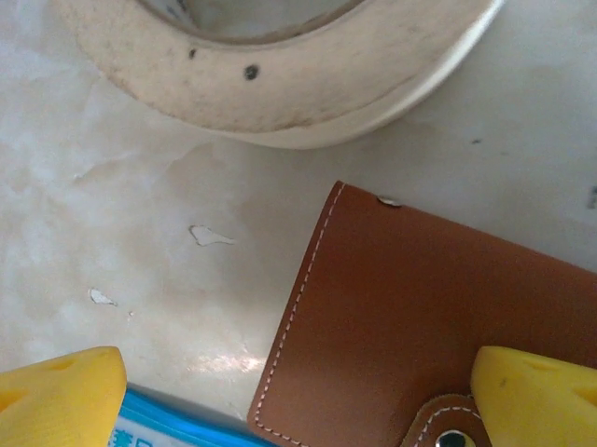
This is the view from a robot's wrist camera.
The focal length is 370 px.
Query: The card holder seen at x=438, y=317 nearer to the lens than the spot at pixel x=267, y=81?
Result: no
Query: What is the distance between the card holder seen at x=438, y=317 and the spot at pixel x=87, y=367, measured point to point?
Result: about 88 mm
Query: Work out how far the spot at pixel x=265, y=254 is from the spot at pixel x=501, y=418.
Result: about 76 mm
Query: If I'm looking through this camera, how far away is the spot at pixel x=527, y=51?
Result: about 95 mm
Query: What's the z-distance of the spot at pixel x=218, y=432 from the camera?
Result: about 128 mm
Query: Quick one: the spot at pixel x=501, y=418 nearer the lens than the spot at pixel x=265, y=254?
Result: yes
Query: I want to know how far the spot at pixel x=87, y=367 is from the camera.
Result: about 78 mm
